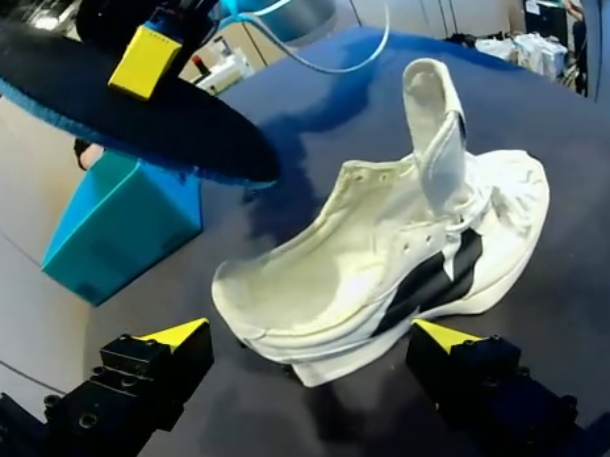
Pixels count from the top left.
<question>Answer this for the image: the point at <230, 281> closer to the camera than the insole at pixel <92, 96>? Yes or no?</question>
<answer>no</answer>
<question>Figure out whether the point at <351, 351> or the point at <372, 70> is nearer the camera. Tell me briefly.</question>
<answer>That's the point at <351, 351>.</answer>
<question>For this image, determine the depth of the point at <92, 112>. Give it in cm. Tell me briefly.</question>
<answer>Around 6.6 centimeters.</answer>
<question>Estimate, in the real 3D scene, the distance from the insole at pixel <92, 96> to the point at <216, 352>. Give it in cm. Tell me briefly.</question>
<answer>Around 26.4 centimeters, point to point.</answer>
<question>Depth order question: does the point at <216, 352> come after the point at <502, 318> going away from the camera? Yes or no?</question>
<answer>yes</answer>
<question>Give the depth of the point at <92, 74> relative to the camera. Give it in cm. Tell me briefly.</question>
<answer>It's roughly 7.8 centimeters from the lens.</answer>
